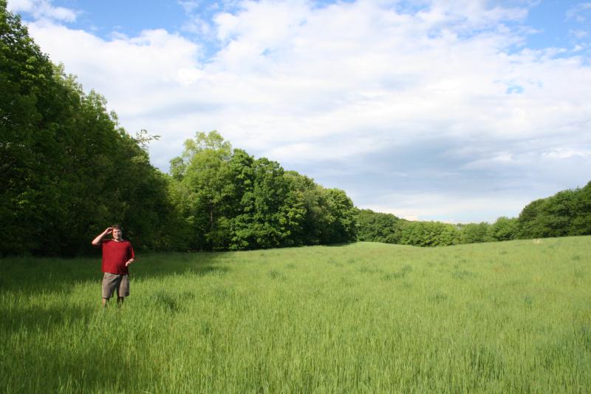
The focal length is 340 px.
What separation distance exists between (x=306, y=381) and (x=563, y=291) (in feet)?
33.2

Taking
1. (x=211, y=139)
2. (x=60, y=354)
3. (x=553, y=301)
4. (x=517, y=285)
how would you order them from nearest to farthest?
(x=60, y=354)
(x=553, y=301)
(x=517, y=285)
(x=211, y=139)

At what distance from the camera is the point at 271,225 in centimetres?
5153

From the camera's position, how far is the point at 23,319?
6293 mm

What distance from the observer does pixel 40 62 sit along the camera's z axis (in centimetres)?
1827

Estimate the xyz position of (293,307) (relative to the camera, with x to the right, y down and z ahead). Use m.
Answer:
(-0.04, 2.61, 8.00)

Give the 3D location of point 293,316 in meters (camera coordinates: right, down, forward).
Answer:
(-0.04, 2.50, 7.10)

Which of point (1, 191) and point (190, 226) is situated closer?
point (1, 191)

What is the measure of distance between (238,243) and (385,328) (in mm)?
43605

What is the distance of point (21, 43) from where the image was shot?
1744 cm

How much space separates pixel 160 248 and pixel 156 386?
119ft

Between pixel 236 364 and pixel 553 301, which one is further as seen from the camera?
pixel 553 301

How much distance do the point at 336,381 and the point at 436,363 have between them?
1.60 m

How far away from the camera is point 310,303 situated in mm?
8430

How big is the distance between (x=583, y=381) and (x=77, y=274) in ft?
49.1

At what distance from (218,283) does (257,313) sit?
16.2ft

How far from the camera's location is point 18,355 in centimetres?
461

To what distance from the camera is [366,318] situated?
22.9 feet

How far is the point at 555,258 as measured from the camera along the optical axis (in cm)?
1881

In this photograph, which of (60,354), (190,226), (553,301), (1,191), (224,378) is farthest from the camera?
(190,226)

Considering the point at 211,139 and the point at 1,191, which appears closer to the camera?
the point at 1,191

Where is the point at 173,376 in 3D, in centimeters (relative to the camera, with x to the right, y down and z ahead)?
(-144, 212, 400)

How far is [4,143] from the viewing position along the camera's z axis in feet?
50.6
